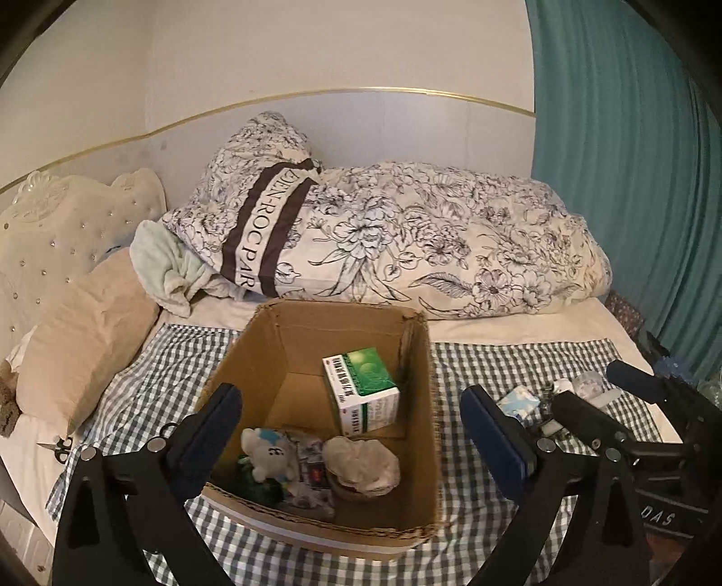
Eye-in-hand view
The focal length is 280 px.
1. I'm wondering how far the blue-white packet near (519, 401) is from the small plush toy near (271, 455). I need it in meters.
Approx. 0.368 m
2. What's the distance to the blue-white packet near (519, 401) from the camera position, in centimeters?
Approx. 36.5 cm
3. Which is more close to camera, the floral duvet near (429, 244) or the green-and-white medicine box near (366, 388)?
The green-and-white medicine box
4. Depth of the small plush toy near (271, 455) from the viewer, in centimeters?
Approx. 26.8 cm
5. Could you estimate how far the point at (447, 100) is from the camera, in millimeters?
Approx. 870 mm
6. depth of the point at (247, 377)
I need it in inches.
Approx. 13.3 in
